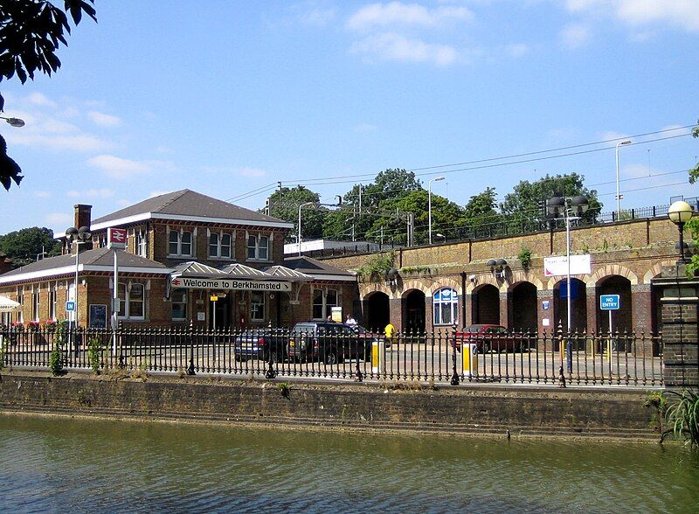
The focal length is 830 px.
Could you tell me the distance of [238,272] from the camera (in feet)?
143

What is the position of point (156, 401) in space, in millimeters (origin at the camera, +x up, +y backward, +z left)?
(-3478, -20047, 4633)

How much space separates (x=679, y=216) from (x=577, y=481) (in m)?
6.03

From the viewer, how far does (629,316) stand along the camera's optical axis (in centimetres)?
3906

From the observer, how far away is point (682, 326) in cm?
1600

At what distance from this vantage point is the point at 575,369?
22281 millimetres

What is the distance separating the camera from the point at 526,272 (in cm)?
4044

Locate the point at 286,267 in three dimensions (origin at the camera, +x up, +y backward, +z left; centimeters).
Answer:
(-58, -4794, 364)

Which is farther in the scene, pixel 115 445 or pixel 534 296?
pixel 534 296

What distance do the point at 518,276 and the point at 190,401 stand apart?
24.6 meters

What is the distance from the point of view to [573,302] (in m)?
41.4

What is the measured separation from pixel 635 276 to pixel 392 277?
51.0 ft

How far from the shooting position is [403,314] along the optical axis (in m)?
47.2

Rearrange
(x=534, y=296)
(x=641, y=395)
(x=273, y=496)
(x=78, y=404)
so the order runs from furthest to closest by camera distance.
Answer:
(x=534, y=296)
(x=78, y=404)
(x=641, y=395)
(x=273, y=496)

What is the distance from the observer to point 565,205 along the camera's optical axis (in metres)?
29.9

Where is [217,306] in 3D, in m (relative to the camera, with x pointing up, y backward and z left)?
(-2.67, -45.03, 7.15)

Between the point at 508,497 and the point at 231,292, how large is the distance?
34140 mm

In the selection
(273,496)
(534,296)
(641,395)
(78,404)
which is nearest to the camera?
(273,496)

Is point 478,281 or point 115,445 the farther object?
point 478,281

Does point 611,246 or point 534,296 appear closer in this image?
point 611,246

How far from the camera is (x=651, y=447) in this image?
1547 centimetres

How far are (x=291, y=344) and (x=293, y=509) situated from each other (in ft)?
39.3

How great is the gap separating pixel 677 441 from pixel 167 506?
9396 millimetres
